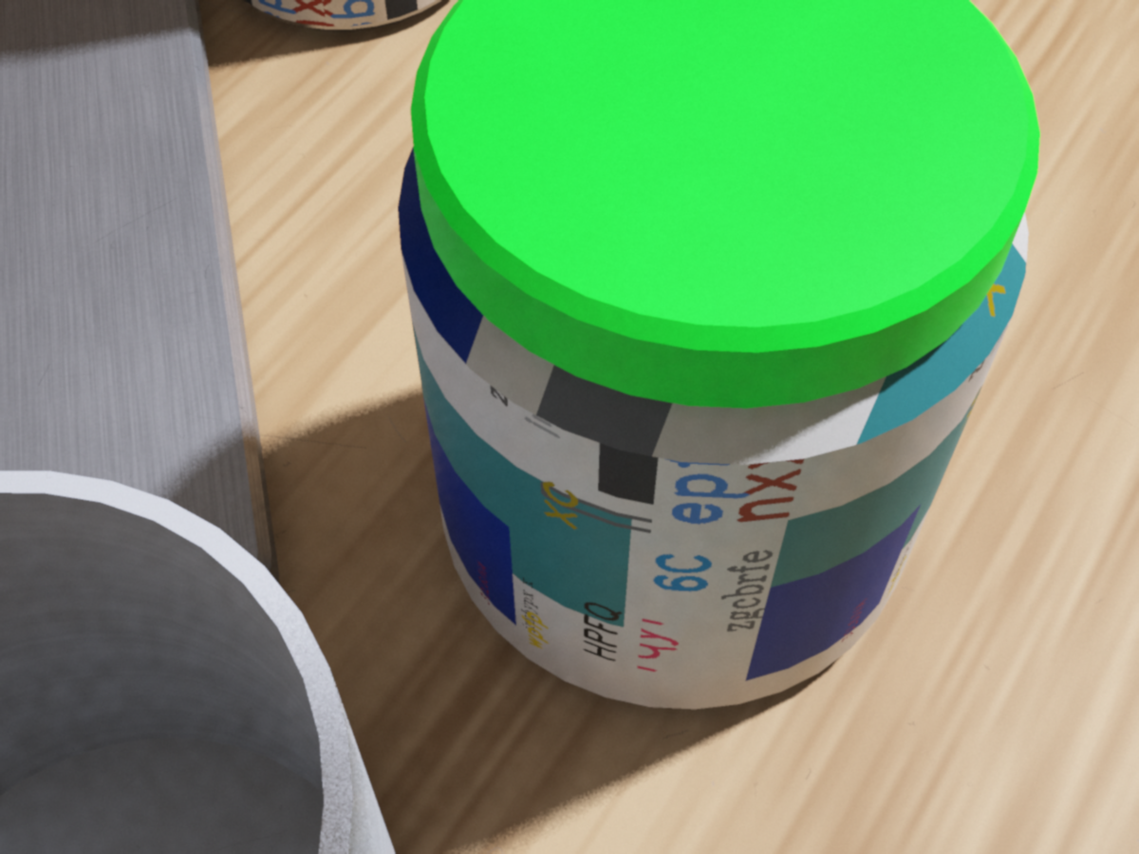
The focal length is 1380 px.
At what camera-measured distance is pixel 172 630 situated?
192 millimetres

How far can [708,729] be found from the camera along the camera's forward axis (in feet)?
0.771

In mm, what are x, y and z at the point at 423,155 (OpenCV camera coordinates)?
(-18, -33, 169)

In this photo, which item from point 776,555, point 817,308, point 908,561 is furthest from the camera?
point 908,561

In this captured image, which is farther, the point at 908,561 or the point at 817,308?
the point at 908,561

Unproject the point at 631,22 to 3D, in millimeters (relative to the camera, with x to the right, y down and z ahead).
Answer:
(8, -53, 181)

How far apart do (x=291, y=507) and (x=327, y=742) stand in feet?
0.384

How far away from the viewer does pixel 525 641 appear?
0.231 m

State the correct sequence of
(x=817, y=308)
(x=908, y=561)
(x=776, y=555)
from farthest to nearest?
(x=908, y=561)
(x=776, y=555)
(x=817, y=308)

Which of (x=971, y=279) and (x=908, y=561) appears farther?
(x=908, y=561)

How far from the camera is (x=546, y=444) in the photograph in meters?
0.175

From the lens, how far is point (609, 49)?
0.178m

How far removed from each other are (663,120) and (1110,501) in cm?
13.7

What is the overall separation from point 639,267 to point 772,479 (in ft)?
0.107

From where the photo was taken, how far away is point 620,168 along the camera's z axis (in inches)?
6.54

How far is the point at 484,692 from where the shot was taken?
0.783 ft

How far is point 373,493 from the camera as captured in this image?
0.261 meters

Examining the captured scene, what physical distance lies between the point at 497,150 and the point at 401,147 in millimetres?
149

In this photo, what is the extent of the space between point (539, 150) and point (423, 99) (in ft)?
0.056

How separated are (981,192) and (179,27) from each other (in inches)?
8.41

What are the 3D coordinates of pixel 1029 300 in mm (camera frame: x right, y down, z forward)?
(95, -26, 286)

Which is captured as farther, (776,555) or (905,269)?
(776,555)

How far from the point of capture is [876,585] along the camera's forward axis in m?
0.217
